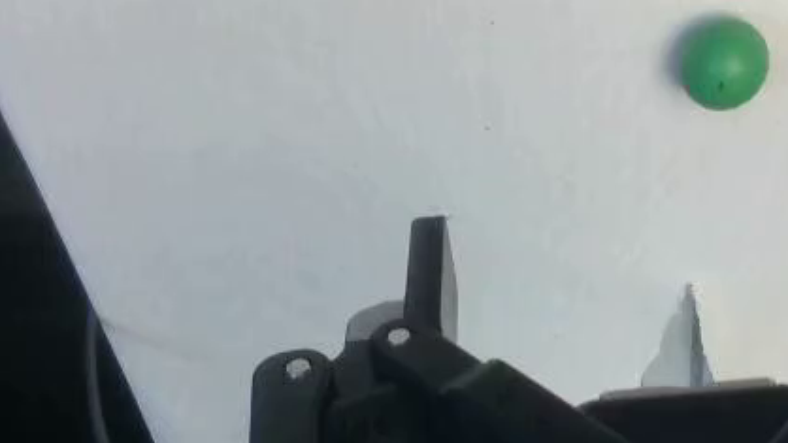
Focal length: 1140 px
Width across the green ball seen at column 721, row 63, please. Answer: About 4.2cm.
What's the depth of the green ball seen at column 721, row 63 in this frame? Answer: About 54.9cm.
